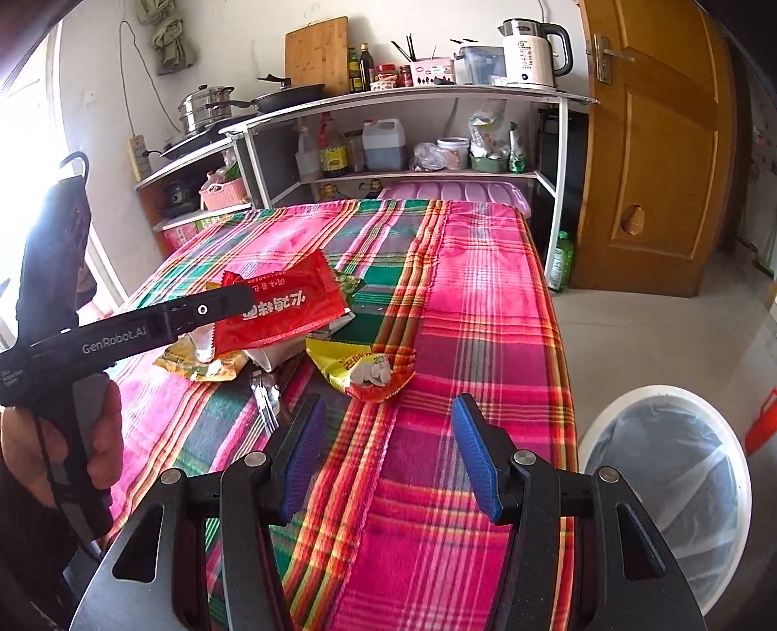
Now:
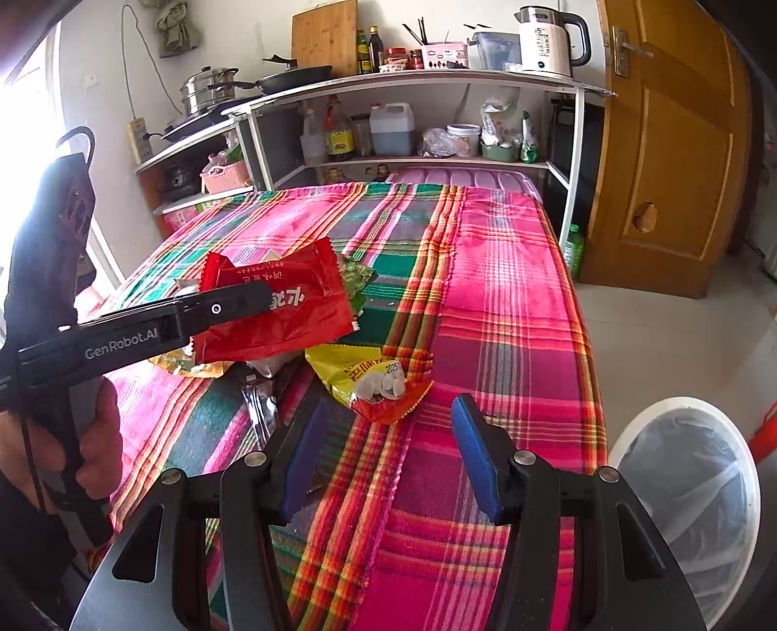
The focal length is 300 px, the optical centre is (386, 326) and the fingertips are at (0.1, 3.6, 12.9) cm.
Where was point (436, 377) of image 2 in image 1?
[418, 368]
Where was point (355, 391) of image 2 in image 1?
[348, 377]
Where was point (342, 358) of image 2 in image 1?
[338, 352]
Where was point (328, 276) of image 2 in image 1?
[324, 282]
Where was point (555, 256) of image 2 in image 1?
[531, 261]
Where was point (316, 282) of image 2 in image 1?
[315, 286]
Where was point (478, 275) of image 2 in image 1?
[457, 282]
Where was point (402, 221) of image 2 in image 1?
[391, 235]
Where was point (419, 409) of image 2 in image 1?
[403, 395]
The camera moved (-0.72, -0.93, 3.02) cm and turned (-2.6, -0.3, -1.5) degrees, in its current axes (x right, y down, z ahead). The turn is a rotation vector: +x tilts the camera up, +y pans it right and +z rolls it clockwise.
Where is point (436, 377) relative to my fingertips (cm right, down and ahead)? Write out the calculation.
Same point in image 1: (418, 368)
Lens distortion: small
Corrected for the turn = (418, 368) rotated by (2.6, 0.3, 1.5) degrees = (418, 355)
Parallax in y = 355 - 377 = -22 px
Pixels from centre = 355 - 326 = 29 px
Depth = (focal length · move down - pixels from centre · move ahead) / parallax = (300 · (-0.93) - 29 · 3.02) / (-22) = (-279 - 87.58) / (-22) = -366.58 / (-22) = 16.7 cm
Right of the camera = (x - centre x) · depth / focal length = (436 - 386) · 16.7 / 300 = 2.8 cm
Down from the camera = (y - centre y) · depth / focal length = (377 - 326) · 16.7 / 300 = 2.8 cm
Offset = (right, down, depth) - fingertips = (2.8, 2.8, 16.7) - (0.1, 3.6, 12.9) = (2.7, -0.8, 3.8) cm
If I closed now, would that point be between the fingertips? no
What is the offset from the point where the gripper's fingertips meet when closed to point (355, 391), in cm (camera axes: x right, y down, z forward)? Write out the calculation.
Same point in image 1: (348, 377)
Lens distortion: small
Corrected for the turn = (348, 377) rotated by (2.6, 0.3, 1.5) degrees = (349, 362)
Parallax in y = 362 - 391 = -29 px
Pixels from centre = 362 - 326 = 36 px
Depth = (focal length · move down - pixels from centre · move ahead) / parallax = (300 · (-0.93) - 36 · 3.02) / (-29) = (-279 - 108.72) / (-29) = -387.72 / (-29) = 13.4 cm
Right of the camera = (x - centre x) · depth / focal length = (355 - 386) · 13.4 / 300 = -1.4 cm
Down from the camera = (y - centre y) · depth / focal length = (391 - 326) · 13.4 / 300 = 2.9 cm
Offset = (right, down, depth) - fingertips = (-1.4, 2.9, 13.4) - (0.1, 3.6, 12.9) = (-1.5, -0.7, 0.5) cm
If I closed now, would that point be between the fingertips? maybe
